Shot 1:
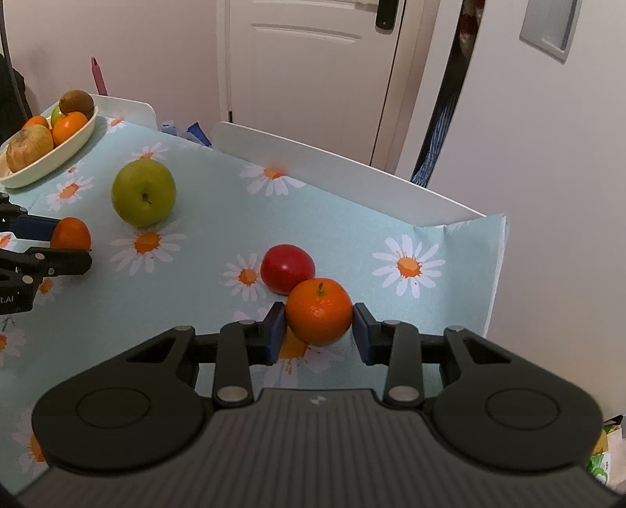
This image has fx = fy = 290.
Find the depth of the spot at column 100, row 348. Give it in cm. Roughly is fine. 14
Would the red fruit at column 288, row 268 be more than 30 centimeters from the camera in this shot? no
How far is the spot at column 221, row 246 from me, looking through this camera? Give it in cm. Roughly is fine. 21
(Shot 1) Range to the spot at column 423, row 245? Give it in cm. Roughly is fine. 22
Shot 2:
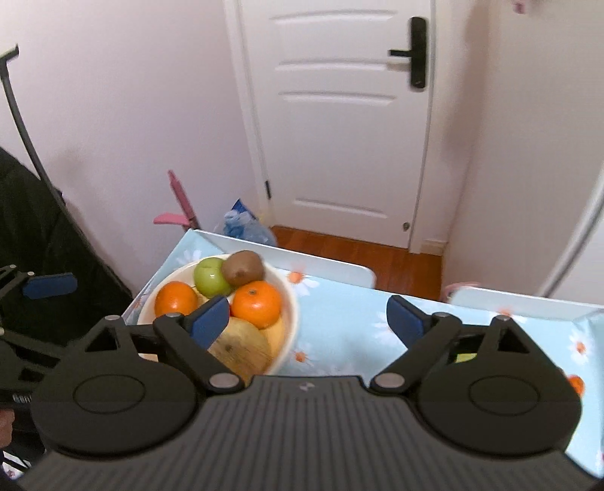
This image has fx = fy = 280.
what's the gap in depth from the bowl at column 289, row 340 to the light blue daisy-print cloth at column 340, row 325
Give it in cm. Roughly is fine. 4
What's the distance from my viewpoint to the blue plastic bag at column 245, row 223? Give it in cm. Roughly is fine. 99
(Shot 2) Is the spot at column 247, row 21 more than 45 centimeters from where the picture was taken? yes
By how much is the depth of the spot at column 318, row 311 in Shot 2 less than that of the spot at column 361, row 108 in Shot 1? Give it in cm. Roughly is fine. 71
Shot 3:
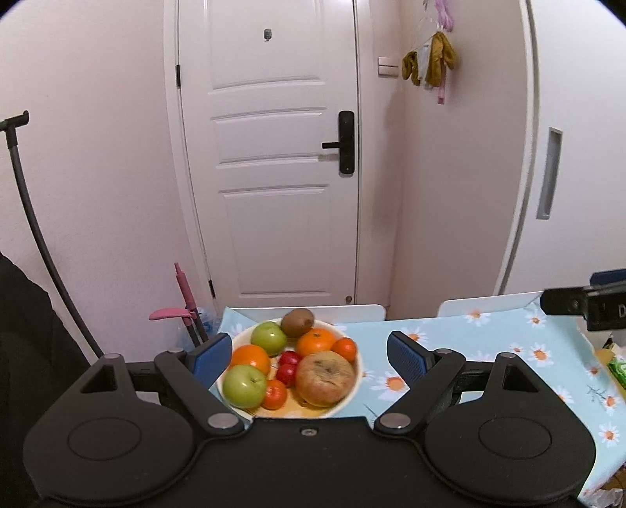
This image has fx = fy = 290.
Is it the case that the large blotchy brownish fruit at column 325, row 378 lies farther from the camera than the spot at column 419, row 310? no
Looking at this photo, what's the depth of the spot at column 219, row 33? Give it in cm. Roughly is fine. 89
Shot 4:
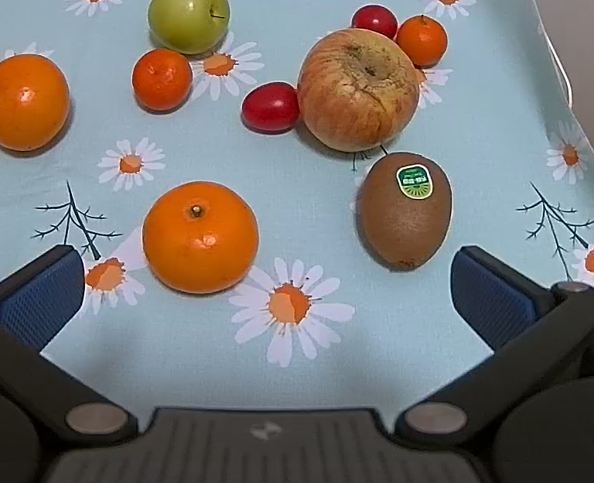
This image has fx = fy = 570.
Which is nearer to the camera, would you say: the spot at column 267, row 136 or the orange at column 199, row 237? orange at column 199, row 237
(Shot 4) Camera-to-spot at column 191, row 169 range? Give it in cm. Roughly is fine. 34
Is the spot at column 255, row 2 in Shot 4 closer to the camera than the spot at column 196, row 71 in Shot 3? yes
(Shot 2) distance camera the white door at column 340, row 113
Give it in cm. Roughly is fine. 108
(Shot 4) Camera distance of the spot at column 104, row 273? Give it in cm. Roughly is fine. 30
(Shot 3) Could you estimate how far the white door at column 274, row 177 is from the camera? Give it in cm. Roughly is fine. 123
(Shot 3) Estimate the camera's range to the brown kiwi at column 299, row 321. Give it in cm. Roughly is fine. 41
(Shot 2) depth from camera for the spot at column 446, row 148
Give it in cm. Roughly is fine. 100
